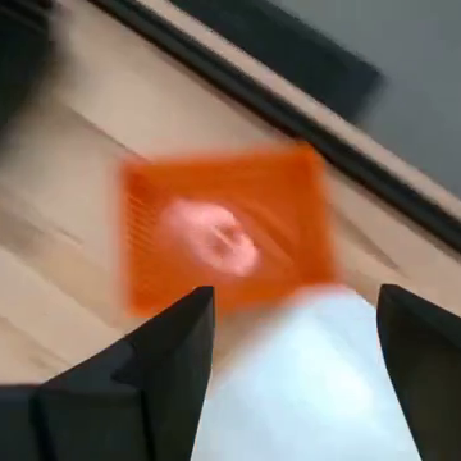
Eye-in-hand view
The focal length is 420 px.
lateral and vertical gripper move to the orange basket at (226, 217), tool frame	3.8cm to the left / 6.0cm down.
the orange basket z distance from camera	36.6cm.
